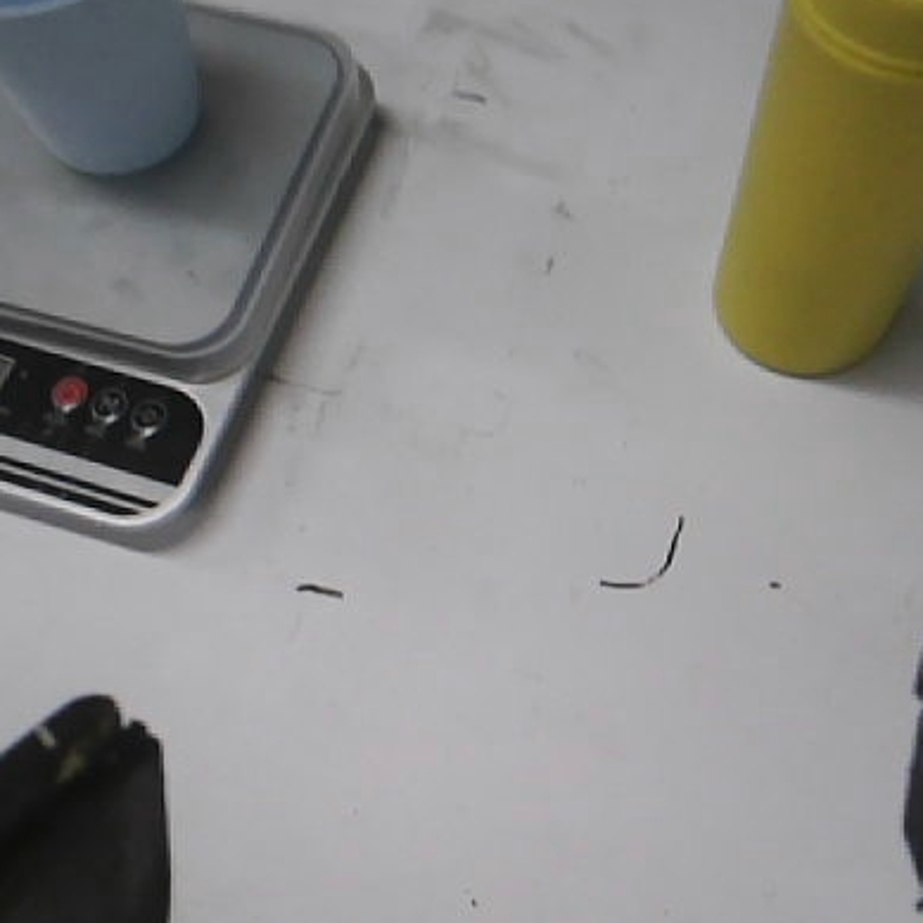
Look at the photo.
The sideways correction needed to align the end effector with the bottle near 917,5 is nine centimetres right.
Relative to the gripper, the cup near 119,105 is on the left.
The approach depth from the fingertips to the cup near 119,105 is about twenty-nine centimetres.
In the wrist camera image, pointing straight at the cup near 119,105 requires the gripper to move up.
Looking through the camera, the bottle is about twenty-seven centimetres away.
